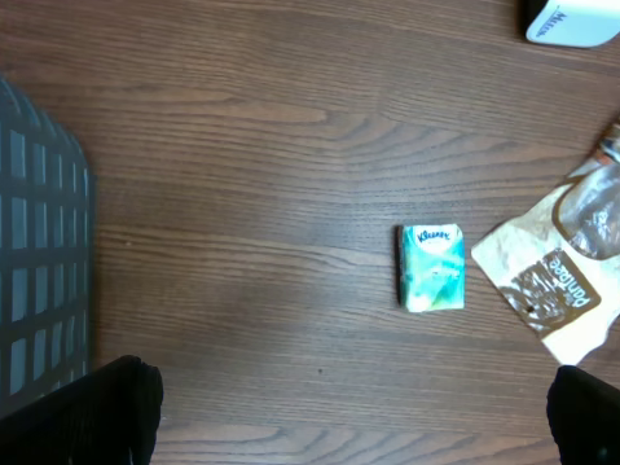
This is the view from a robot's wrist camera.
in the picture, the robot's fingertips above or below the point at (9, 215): below
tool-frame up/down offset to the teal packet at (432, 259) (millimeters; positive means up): -105
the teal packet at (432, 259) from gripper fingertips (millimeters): 270
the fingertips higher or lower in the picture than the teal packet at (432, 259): lower
